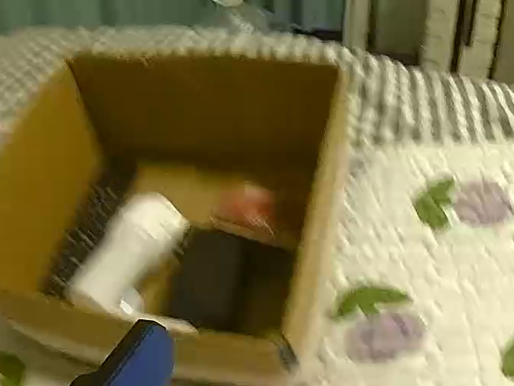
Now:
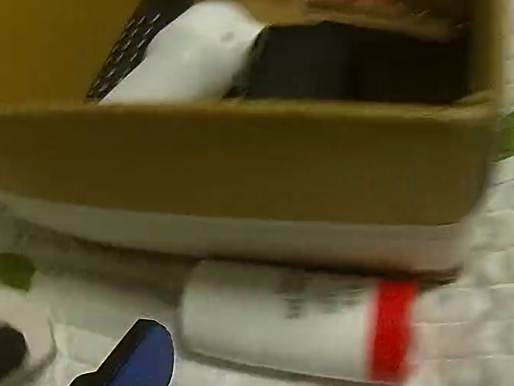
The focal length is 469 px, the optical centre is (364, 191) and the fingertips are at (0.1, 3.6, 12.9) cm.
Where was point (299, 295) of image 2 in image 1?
out of view
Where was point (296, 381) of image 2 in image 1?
out of view
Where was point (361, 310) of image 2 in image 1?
out of view
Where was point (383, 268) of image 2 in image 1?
out of view
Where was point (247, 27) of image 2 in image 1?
[176, 222]
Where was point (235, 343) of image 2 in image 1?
out of view
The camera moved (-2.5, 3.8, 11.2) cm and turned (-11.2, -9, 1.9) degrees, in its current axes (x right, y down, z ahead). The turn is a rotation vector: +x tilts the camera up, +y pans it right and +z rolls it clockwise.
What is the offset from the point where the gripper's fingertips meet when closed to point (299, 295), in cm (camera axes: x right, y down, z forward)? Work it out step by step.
In image 1: out of view, so can't triangulate
Depth by eye ≈ 14.2 cm
Right of the camera = (x − centre x) × depth / focal length = (299 − 364) × 14.2 / 469 = -2.0 cm
Down from the camera = (y − centre y) × depth / focal length = (295 − 191) × 14.2 / 469 = 3.1 cm
From the fingertips = (right, down, depth) − fingertips = (-2.0, 3.1, 14.2) − (0.1, 3.6, 12.9) = (-2.1, -0.5, 1.3) cm
Would the fingertips close on that exact spot? maybe
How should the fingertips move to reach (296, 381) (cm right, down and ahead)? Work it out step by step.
In image 1: out of view, so can't triangulate
Depth by eye ≈ 14.9 cm
Right of the camera ≈ -2.3 cm
Down from the camera ≈ 6.5 cm
From the fingertips = (right, down, depth) − fingertips = (-2.3, 6.5, 14.9) − (0.1, 3.6, 12.9) = (-2.4, 2.9, 2.0) cm
Would the fingertips close on that exact spot? no
